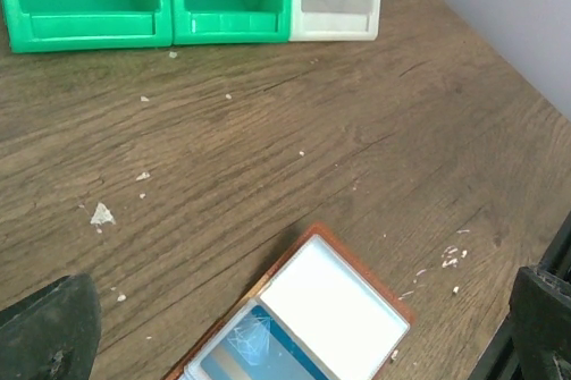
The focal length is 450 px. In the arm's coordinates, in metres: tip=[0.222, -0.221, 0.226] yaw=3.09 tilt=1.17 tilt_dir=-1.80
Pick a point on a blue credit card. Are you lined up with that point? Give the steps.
Blue credit card: at (265, 365)
Where the gripper would land if lowered vertically: below the picture
Gap right in the picture ~ 0.057 m
Gap up in the picture ~ 0.034 m
Picture right, in the arm's axes = (cos(yaw), sin(yaw)) = (cos(3.09), sin(3.09)) = (-0.999, 0.052)
Picture up, in the arm's axes = (-sin(yaw), cos(yaw)) = (-0.052, -0.999)
Move = gap right * picture right + gap up * picture up = 0.057 * (-0.999, 0.052) + 0.034 * (-0.052, -0.999) = (-0.059, -0.031) m
Target = tip + move = (0.222, -0.221) + (-0.059, -0.031) = (0.163, -0.252) m
Distance to move = sqrt((-0.059)**2 + (-0.031)**2) = 0.067 m
Lined up (within 0.02 m)? 0.067 >= 0.02, so no
